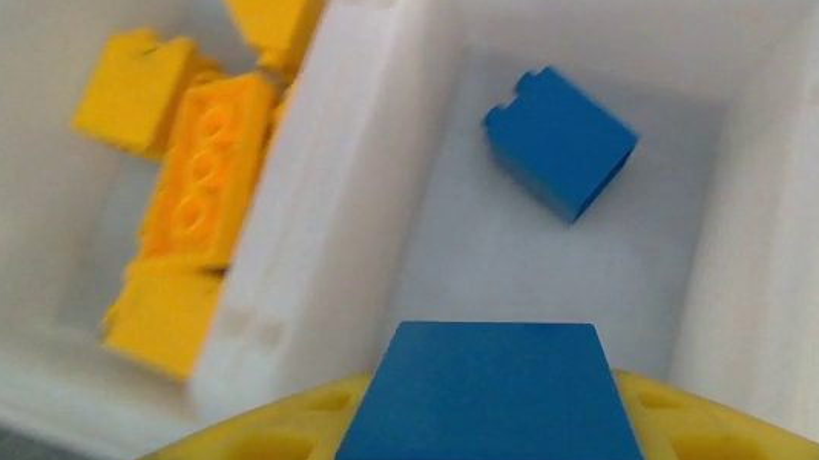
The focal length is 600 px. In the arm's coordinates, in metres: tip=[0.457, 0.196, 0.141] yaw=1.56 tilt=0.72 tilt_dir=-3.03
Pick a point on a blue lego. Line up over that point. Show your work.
Blue lego: pixel (488, 430)
Where the gripper would land: (496, 402)
Gap right in the picture ≈ 0.002 m
Gap up in the picture ≈ -0.001 m
Picture right, in the arm's axes = (cos(yaw), sin(yaw)) = (cos(1.56), sin(1.56)) = (0.011, 1.000)
Picture up, in the arm's axes = (-sin(yaw), cos(yaw)) = (-1.000, 0.011)
Move = gap right * picture right + gap up * picture up = 0.002 * (0.011, 1.000) + (-0.001) * (-1.000, 0.011) = (0.001, 0.002) m
New position = tip + move = (0.457, 0.196) + (0.001, 0.002) = (0.458, 0.198) m
Length of the move = sqrt(0.001^2 + 0.002^2) = 0.002 m
Lined up before moving (within 0.02 m)? 0.002 < 0.02, so yes
